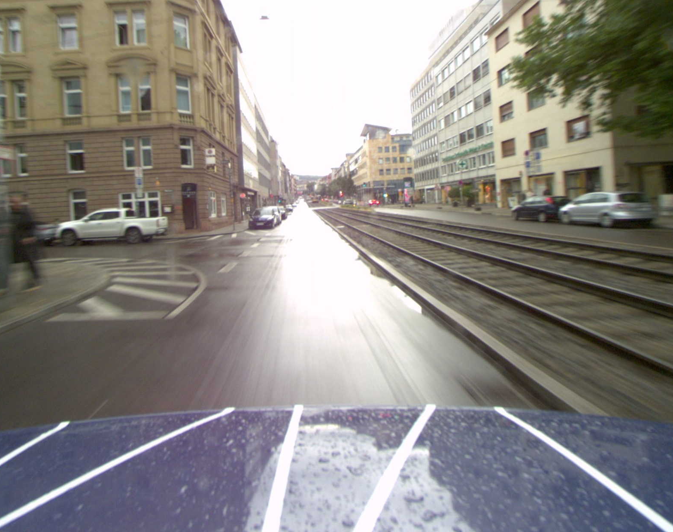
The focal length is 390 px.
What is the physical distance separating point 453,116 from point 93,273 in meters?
50.3

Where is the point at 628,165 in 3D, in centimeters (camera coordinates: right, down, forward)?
(1698, -602, 2424)

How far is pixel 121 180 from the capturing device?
21.7m

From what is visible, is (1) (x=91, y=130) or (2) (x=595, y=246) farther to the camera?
(1) (x=91, y=130)

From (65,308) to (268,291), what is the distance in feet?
11.7

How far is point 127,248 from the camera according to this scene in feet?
56.5

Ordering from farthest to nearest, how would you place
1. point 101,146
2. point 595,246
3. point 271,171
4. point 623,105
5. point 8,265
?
point 271,171, point 623,105, point 101,146, point 595,246, point 8,265

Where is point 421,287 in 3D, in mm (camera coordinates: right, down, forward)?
(1632, 382, 8241)

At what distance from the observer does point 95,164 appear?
843 inches

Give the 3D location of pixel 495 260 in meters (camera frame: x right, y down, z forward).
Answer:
(4.16, -0.21, 11.04)

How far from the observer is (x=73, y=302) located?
6631 mm

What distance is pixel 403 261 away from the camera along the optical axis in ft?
36.6

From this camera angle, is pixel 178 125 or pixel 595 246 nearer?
pixel 595 246

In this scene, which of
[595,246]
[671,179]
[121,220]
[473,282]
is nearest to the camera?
[473,282]

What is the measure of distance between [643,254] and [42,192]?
27.6 m

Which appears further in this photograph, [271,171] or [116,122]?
[271,171]

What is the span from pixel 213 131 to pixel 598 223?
2255 centimetres

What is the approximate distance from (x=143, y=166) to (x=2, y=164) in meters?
18.6

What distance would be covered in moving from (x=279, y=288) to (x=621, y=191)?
975 inches

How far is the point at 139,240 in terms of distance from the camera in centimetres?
1831

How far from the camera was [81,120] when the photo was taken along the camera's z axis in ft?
68.8

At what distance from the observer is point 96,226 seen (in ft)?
58.7

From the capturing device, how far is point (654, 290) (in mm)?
7131
